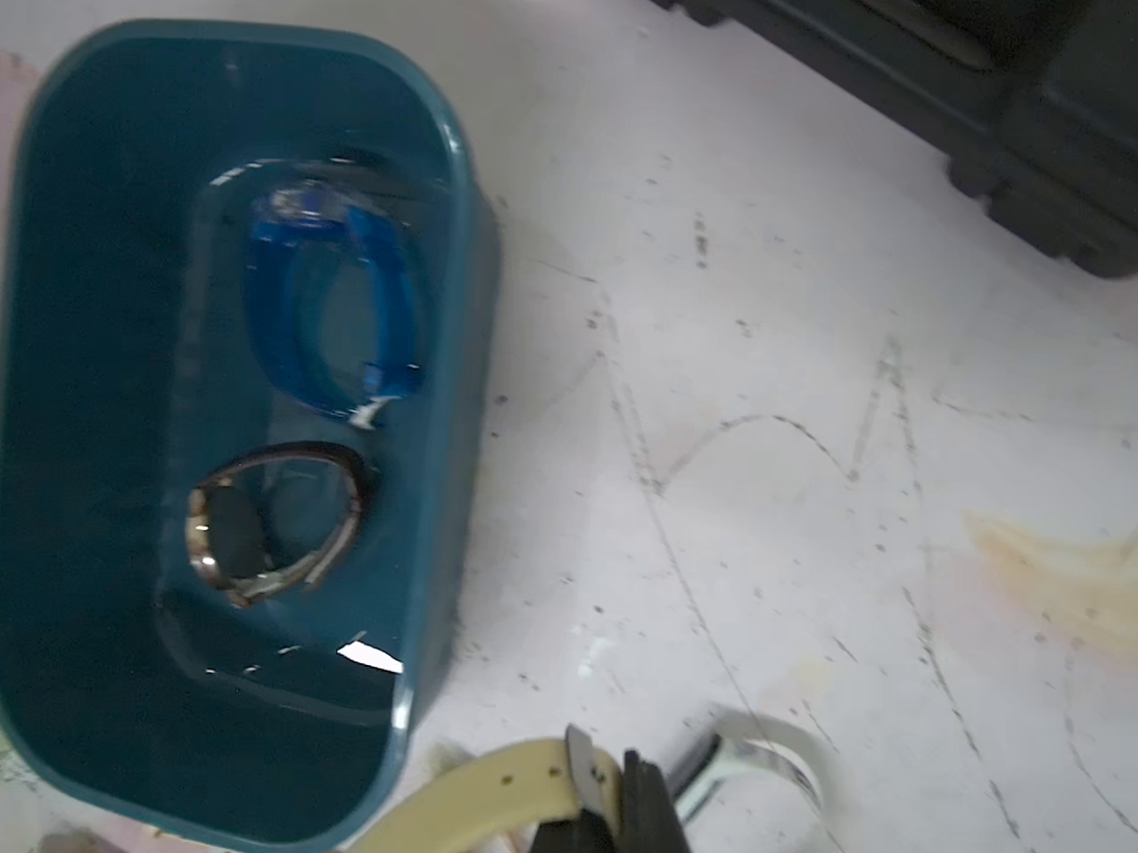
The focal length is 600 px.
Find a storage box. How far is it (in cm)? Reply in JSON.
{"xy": [28, 493], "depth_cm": 21.5}
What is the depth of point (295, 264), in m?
0.247
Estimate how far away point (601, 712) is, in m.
0.242
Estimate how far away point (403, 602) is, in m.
0.250
